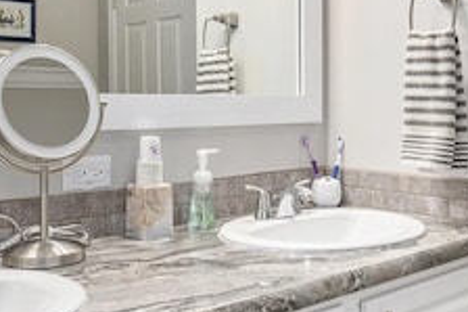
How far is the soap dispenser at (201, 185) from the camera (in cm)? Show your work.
Edges: (204, 148), (201, 232)
Physical size ~ 20.0 cm
Size in the image = sqrt((204 - 201)**2 + (232 - 148)**2) = 84 px
Focal length ~ 700 px
Depth = focal length * physical size / size in the image = 700 * 20.0 / 84 = 166.7 cm
